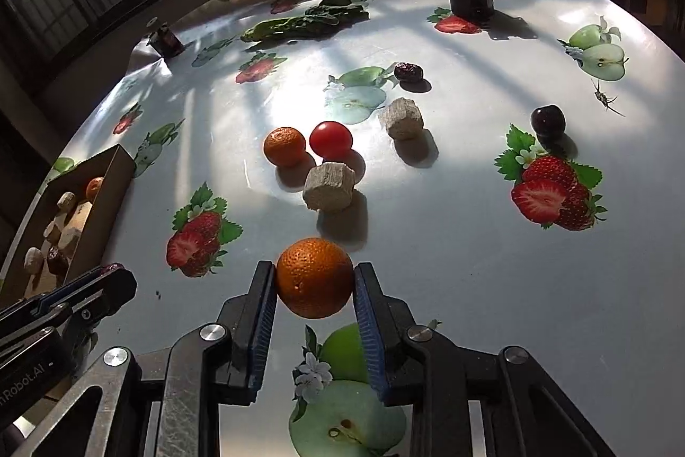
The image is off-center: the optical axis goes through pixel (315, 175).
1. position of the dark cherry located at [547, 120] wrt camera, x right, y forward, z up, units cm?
16.2, 17.7, 4.5
